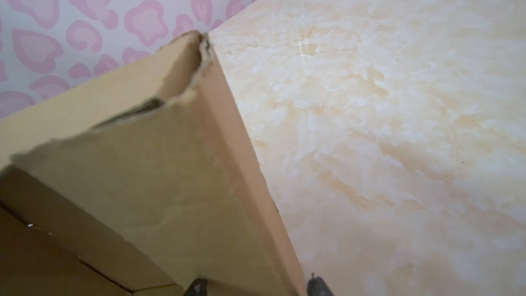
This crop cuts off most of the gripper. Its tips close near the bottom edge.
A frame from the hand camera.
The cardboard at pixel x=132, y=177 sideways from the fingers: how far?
left by 1.2 in
